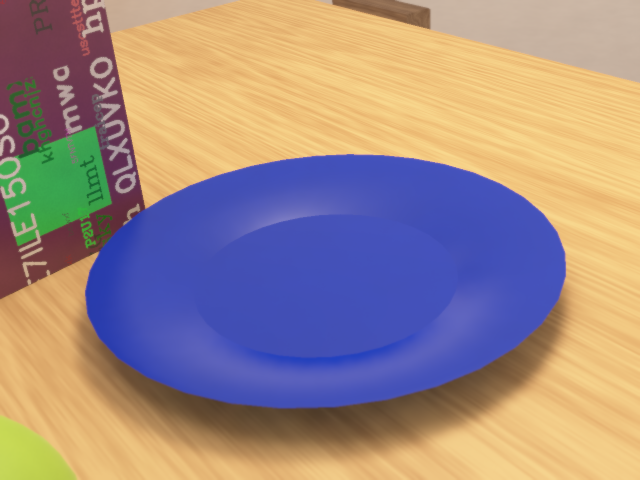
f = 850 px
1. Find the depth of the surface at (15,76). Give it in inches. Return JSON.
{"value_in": 13.6}
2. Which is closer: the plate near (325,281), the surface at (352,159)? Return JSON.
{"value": "plate near (325,281)"}
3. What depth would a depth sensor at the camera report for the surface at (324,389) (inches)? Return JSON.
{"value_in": 11.0}
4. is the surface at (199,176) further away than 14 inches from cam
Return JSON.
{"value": true}
